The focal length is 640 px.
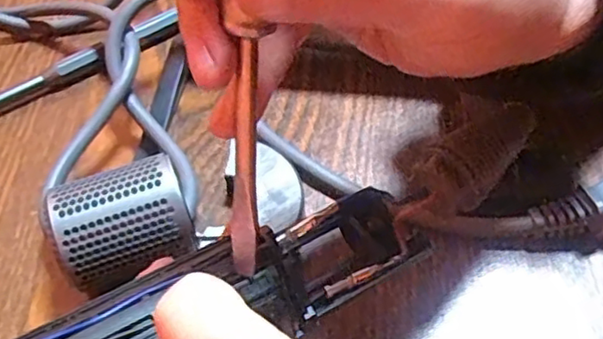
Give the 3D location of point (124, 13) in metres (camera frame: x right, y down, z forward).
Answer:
(-0.076, -0.067, 0.276)

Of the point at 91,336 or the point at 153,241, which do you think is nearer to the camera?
the point at 91,336

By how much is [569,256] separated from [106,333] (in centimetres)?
16.5

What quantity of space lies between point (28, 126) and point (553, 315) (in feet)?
0.757

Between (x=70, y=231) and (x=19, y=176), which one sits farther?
(x=19, y=176)

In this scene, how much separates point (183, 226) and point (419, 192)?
3.15 inches

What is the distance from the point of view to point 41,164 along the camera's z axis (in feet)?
0.893

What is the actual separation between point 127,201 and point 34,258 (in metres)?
0.059

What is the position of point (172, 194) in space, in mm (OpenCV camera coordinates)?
(-43, 8, 214)

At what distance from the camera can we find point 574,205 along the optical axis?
22.8 cm

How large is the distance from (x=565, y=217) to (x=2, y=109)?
0.245 m

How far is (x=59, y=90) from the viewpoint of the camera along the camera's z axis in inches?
11.94

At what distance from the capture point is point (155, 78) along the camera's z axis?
0.306 m

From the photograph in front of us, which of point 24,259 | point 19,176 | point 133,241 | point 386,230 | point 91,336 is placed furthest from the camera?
point 19,176

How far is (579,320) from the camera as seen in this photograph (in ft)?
0.708

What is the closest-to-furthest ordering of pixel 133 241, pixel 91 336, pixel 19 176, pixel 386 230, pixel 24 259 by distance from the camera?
pixel 91 336
pixel 386 230
pixel 133 241
pixel 24 259
pixel 19 176

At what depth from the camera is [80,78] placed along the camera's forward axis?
1.001ft

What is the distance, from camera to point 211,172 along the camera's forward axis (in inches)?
10.48

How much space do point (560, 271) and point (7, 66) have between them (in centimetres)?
26.8

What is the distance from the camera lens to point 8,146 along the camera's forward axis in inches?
11.10

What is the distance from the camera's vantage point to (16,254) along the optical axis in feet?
0.798

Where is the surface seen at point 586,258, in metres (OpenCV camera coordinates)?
(0.102, 0.032, 0.232)

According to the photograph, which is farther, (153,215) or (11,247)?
(11,247)
